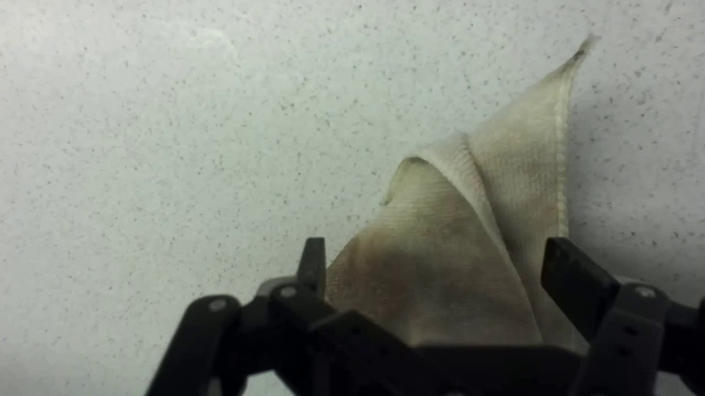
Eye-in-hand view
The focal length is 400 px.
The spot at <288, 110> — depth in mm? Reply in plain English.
Relative to the camera, the spot at <288, 110> sits at a depth of 218mm.
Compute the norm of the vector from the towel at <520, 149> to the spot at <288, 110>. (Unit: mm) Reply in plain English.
The segment joining the towel at <520, 149> and the spot at <288, 110> has a length of 121mm.
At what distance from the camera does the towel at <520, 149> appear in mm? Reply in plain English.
The camera is separated from the towel at <520, 149> by 153mm.
